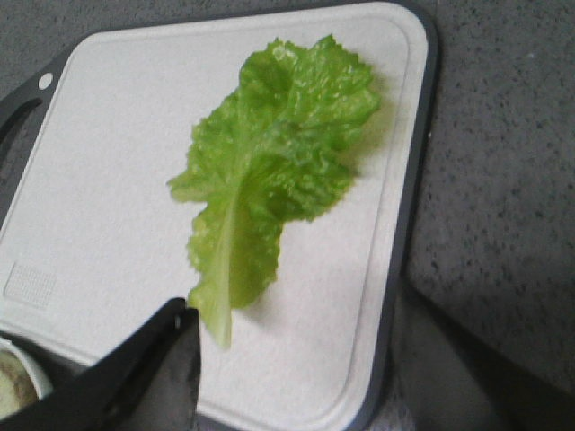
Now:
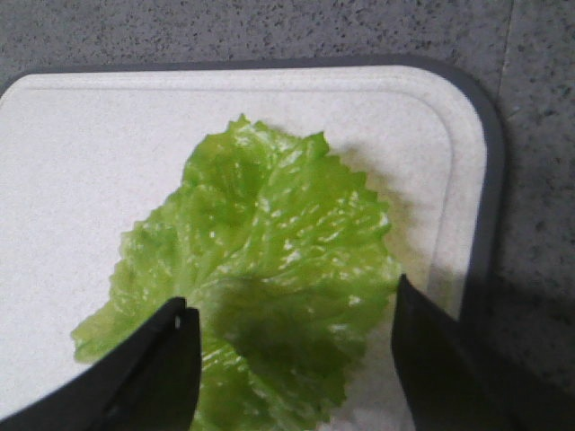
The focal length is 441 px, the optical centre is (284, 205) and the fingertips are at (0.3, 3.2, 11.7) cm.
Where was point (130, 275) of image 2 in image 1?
[201, 150]
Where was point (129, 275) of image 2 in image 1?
[200, 151]
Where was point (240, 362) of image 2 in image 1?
[285, 180]
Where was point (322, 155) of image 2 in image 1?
[332, 45]
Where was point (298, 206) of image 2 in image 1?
[318, 78]
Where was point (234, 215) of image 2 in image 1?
[274, 100]
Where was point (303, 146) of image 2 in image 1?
[320, 46]
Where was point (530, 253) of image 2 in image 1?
[452, 100]
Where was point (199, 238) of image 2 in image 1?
[253, 112]
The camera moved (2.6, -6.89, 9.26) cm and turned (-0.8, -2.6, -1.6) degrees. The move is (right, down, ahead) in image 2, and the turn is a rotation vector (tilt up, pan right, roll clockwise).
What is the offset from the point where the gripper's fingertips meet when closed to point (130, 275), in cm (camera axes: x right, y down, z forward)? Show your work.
Same point in image 1: (201, 150)
Lens distortion: small
Corrected for the turn = (201, 150) rotated by (0.8, 2.6, 1.6) degrees = (223, 142)
Disparity in y = 142 - 275 = -133 px
Pixels from centre = 142 - 205 = -63 px
Depth = (focal length · move down - pixels from centre · move ahead) / disparity = (441 · (-6.89) - (-63) · 9.26) / (-133) = (-3038.49 - (-583.38)) / (-133) = -2455.11 / (-133) = 18.5 cm
Right of the camera = (x - centre x) · depth / focal length = (130 - 284) · 18.5 / 441 = -6.5 cm
Down from the camera = (y - centre y) · depth / focal length = (275 - 205) · 18.5 / 441 = 2.9 cm
Offset = (right, down, depth) - fingertips = (-6.5, 2.9, 18.5) - (0.3, 3.2, 11.7) = (-6.8, -0.3, 6.8) cm
Would the fingertips close on that exact spot? no
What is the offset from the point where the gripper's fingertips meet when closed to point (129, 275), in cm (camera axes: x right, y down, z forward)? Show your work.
Same point in image 1: (200, 151)
Lens distortion: small
Corrected for the turn = (200, 151) rotated by (0.8, 2.6, 1.6) degrees = (222, 143)
Disparity in y = 143 - 275 = -132 px
Pixels from centre = 143 - 205 = -62 px
Depth = (focal length · move down - pixels from centre · move ahead) / disparity = (441 · (-6.89) - (-62) · 9.26) / (-132) = (-3038.49 - (-574.12)) / (-132) = -2464.37 / (-132) = 18.7 cm
Right of the camera = (x - centre x) · depth / focal length = (129 - 284) · 18.7 / 441 = -6.6 cm
Down from the camera = (y - centre y) · depth / focal length = (275 - 205) · 18.7 / 441 = 3.0 cm
Offset = (right, down, depth) - fingertips = (-6.6, 3.0, 18.7) - (0.3, 3.2, 11.7) = (-6.9, -0.2, 7.0) cm
Would the fingertips close on that exact spot? no
